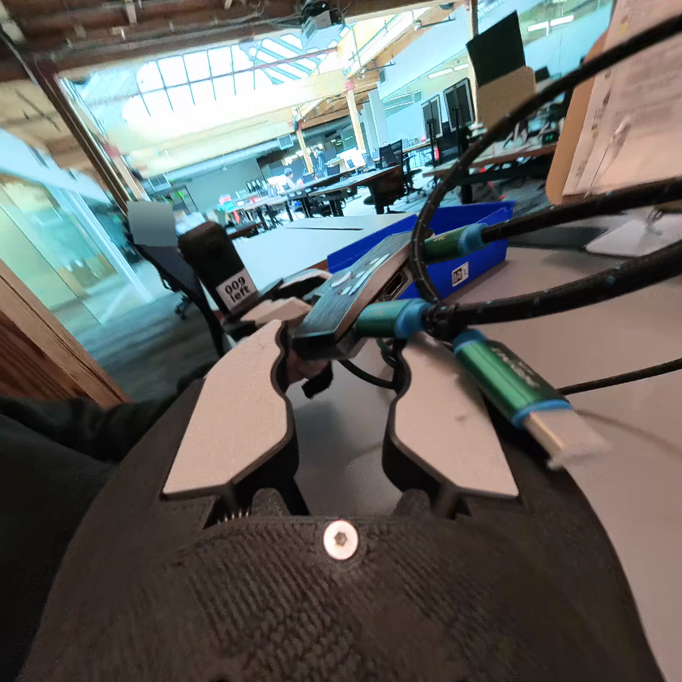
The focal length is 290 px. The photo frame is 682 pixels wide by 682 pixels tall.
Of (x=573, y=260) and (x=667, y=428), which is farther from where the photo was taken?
(x=573, y=260)

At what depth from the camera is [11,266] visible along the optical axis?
142.09 inches

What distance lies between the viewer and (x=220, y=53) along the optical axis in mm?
4607

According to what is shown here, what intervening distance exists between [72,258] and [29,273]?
0.819 meters

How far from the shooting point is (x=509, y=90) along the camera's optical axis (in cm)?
157.7

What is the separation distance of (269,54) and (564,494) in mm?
7070

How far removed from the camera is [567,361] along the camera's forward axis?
0.307m

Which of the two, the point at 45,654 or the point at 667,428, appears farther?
the point at 667,428

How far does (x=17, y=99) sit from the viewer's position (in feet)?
12.794

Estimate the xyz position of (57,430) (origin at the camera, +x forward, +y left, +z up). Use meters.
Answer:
(0.302, 0.299, -0.094)

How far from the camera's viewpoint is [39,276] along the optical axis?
153.22 inches

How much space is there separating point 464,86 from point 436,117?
0.371 metres

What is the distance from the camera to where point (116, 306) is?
189.83 inches

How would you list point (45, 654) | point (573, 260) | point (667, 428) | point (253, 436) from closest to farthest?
point (45, 654)
point (253, 436)
point (667, 428)
point (573, 260)

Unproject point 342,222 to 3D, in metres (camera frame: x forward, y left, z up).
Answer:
(1.295, -0.009, 0.534)

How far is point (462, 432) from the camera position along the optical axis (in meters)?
0.074

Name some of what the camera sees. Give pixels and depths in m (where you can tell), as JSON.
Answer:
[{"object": "thin black cable", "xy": [609, 380]}, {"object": "blue bin", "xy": [461, 265]}, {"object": "switch", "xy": [354, 295], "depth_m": 0.135}, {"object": "grey table", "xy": [590, 332], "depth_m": 0.333}]

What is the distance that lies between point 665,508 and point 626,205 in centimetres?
21.9
